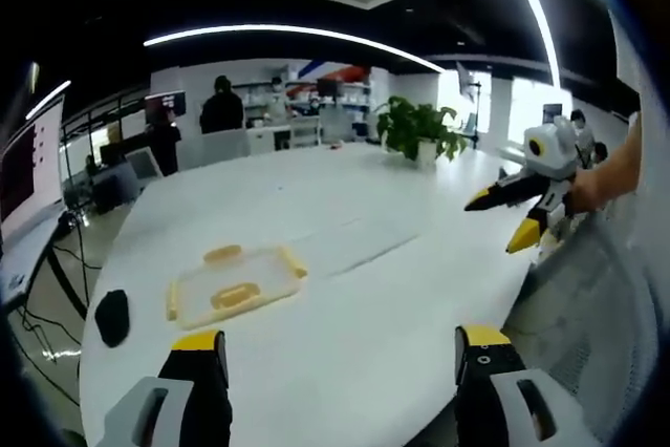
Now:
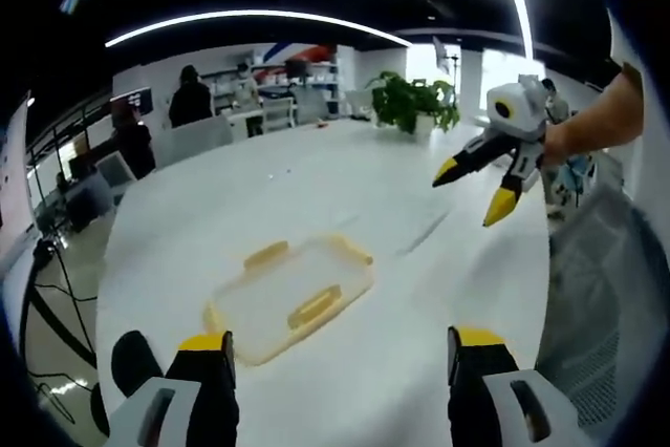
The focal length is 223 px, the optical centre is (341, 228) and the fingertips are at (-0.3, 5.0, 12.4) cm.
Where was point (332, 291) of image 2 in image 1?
[249, 286]
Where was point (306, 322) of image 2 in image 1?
[227, 306]
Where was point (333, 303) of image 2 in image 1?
[251, 297]
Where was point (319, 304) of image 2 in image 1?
[236, 294]
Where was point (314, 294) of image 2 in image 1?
[234, 285]
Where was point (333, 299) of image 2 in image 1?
[251, 294]
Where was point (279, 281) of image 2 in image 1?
[226, 276]
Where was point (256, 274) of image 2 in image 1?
[213, 268]
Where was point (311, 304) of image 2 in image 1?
[230, 292]
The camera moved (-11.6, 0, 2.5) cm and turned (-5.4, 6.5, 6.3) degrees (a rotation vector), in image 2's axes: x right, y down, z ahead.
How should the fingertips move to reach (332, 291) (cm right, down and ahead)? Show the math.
Same point in image 1: (249, 286)
Lens distortion: too large to triangulate
Depth ≈ 20.2 cm
Right of the camera = (x − centre x) × depth / focal length = (332 − 341) × 20.2 / 223 = -0.8 cm
Down from the camera = (y − centre y) × depth / focal length = (291 − 228) × 20.2 / 223 = 5.7 cm
From the fingertips = (right, down, depth) − fingertips = (-0.8, 5.7, 20.2) − (-0.3, 5.0, 12.4) = (-0.5, 0.7, 7.8) cm
Between the fingers? no
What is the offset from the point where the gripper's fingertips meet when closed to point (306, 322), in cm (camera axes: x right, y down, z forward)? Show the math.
Same point in image 1: (227, 306)
Lens distortion: too large to triangulate
Depth ≈ 19.0 cm
Right of the camera ≈ -3.2 cm
Down from the camera ≈ 8.6 cm
From the fingertips = (right, down, depth) − fingertips = (-3.2, 8.6, 19.0) − (-0.3, 5.0, 12.4) = (-2.9, 3.6, 6.6) cm
Between the fingers? no
